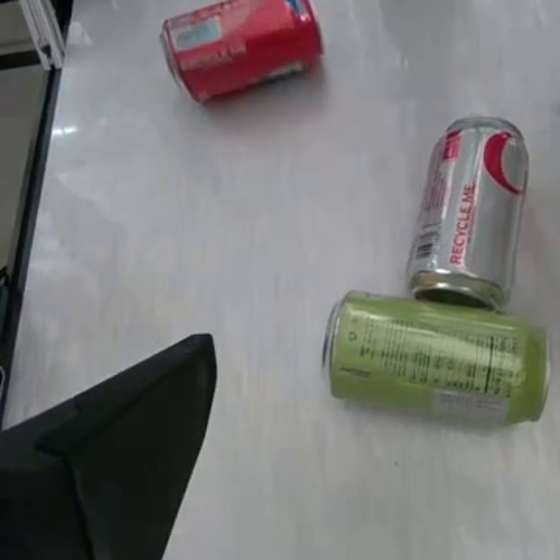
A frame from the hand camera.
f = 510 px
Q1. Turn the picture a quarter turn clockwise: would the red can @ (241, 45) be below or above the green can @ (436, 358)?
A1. Above.

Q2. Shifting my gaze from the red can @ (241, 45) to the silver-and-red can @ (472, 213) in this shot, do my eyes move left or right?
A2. Right.

